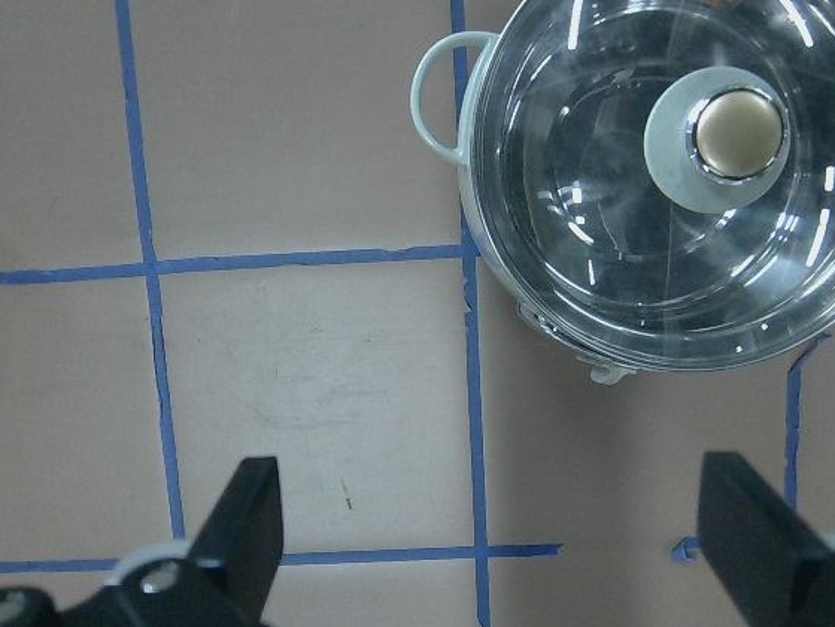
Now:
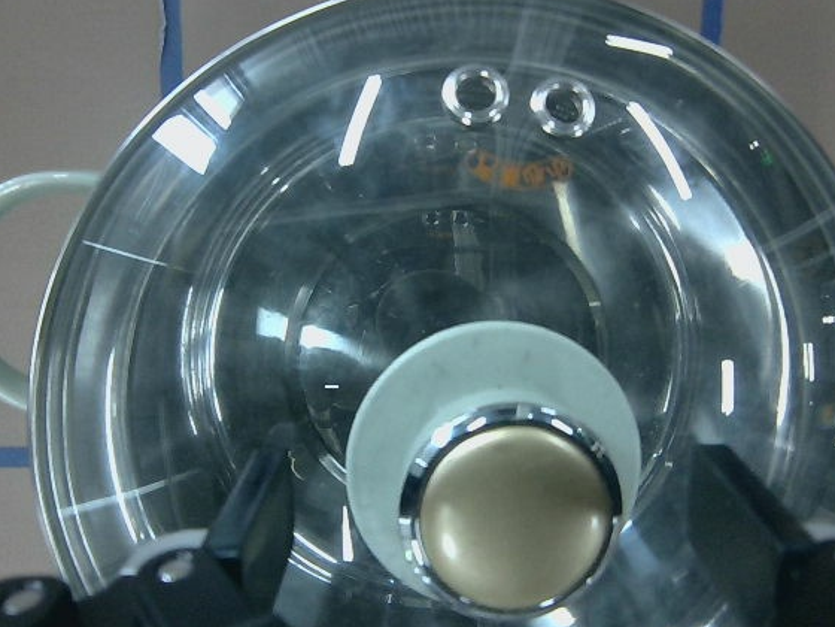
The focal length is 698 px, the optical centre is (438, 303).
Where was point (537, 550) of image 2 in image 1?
[750, 146]
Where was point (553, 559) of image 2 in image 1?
[757, 150]
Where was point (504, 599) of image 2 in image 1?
[736, 170]
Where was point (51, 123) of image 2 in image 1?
[382, 40]
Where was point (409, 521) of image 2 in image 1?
[690, 140]
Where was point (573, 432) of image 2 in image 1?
[763, 93]
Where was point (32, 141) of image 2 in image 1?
[370, 52]
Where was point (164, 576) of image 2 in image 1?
on the gripper
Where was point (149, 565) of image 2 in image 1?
on the gripper
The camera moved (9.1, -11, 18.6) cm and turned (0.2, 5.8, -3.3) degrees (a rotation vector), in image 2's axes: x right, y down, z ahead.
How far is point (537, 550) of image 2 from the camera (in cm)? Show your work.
Match in image 1: (750, 146)
Lens distortion: small
Without the rotation = (750, 146) rotated by (-0.2, -5.8, 3.3) degrees = (676, 170)
Shift in y = 170 - 550 = -380 px
Pixels from centre = 170 - 303 = -133 px
Depth = (focal length · move down - pixels from centre · move ahead) / shift = (698 · (-11) - (-133) · 18.6) / (-380) = (-7678 - (-2473.8)) / (-380) = -5204.2 / (-380) = 13.7 cm
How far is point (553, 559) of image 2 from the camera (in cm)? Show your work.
Match in image 1: (757, 150)
Lens distortion: small
Without the rotation = (757, 150) rotated by (-0.2, -5.8, 3.3) degrees = (683, 174)
Shift in y = 174 - 559 = -385 px
Pixels from centre = 174 - 303 = -129 px
Depth = (focal length · move down - pixels from centre · move ahead) / shift = (698 · (-11) - (-129) · 18.6) / (-385) = (-7678 - (-2399.4)) / (-385) = -5278.6 / (-385) = 13.7 cm
